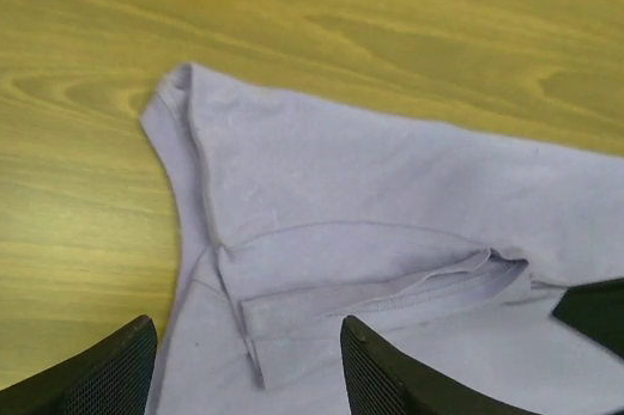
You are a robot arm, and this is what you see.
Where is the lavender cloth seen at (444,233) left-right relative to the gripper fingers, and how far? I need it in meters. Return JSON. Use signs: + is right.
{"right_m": 0.129}
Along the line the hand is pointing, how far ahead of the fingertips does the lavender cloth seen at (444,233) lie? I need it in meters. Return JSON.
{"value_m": 0.141}
